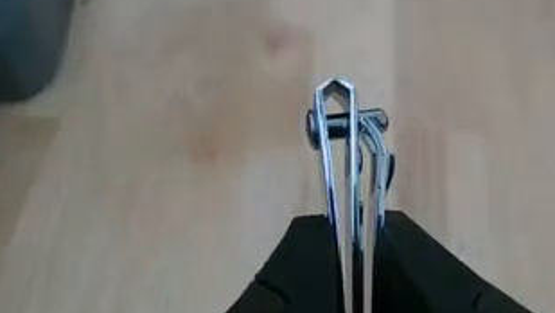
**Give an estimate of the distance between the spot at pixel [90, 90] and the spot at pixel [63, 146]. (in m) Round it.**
0.04 meters

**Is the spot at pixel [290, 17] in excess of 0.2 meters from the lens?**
Yes

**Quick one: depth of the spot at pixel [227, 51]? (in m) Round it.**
0.35 meters

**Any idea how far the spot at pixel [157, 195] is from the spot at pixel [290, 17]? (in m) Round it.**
0.14 meters

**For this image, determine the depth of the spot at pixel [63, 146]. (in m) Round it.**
0.32 meters

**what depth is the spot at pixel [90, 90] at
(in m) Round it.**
0.34 meters

